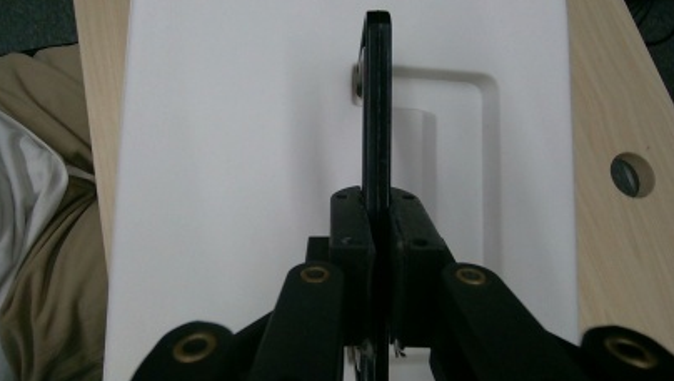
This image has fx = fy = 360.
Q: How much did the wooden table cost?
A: I can't tell what the table cost from a photo.
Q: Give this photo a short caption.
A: Gripper holding a thin black object
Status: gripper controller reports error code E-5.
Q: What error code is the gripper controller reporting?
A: The gripper controller is reporting error code E-5.
Q: What's the camera depth reading for the point near (377, 96)? Say it as you would aloud.
A: eighty-nine millimetres
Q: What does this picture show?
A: A black gripper holds a thin, dark object over a white surface with recessed shapes, which rests on a light wooden table.
